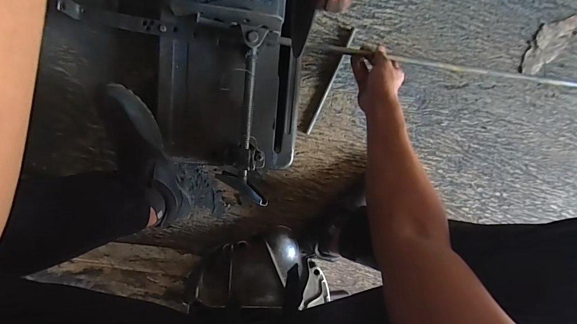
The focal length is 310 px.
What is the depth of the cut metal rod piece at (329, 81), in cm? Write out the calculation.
Opposite edges: (354, 27), (308, 135)
Physical span ~ 23.4 cm
Apparent span = sqrt((354 - 308)**2 + (135 - 27)**2) = 117 px
Distance from the camera = focal length * physical span / apparent span = 310 * 23.4 / 117 = 62.0 cm
